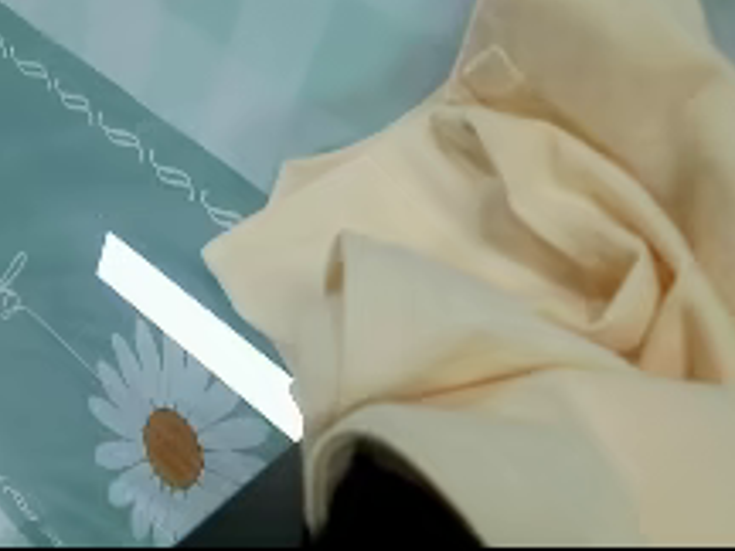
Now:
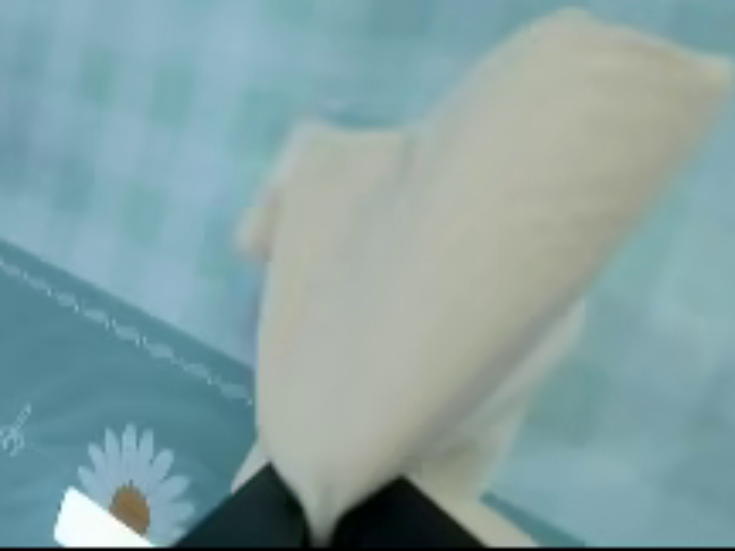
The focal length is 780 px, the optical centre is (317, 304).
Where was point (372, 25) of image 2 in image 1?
out of view
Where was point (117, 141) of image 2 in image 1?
out of view
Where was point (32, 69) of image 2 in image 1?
out of view
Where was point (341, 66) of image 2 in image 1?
out of view
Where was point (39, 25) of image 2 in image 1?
out of view
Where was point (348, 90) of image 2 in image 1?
out of view
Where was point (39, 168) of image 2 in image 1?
out of view
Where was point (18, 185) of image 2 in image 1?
out of view
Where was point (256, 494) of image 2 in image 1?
on the gripper
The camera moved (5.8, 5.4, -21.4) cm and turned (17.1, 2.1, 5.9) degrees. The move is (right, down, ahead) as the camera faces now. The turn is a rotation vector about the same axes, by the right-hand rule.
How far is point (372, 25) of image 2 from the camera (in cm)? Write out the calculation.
In image 1: out of view, so can't triangulate
Estimated depth ≈ 41.9 cm
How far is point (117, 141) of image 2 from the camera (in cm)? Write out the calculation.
In image 1: out of view, so can't triangulate
Estimated depth ≈ 54.6 cm
